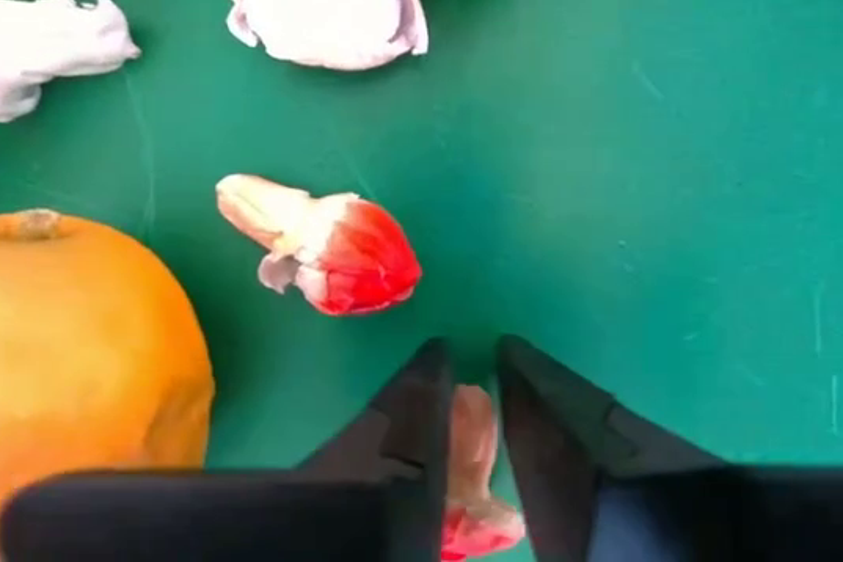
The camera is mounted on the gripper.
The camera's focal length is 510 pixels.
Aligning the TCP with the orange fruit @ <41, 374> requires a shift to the left.
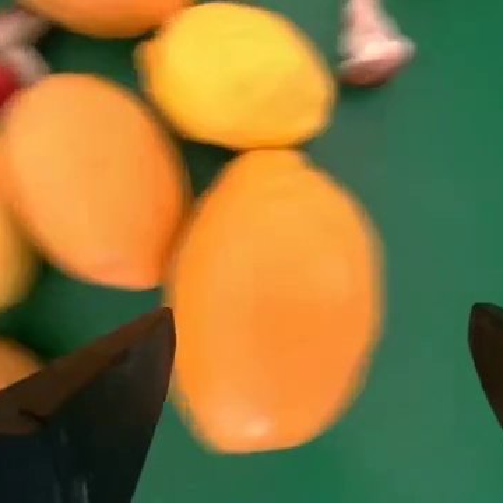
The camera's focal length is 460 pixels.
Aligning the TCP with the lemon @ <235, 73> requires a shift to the left.
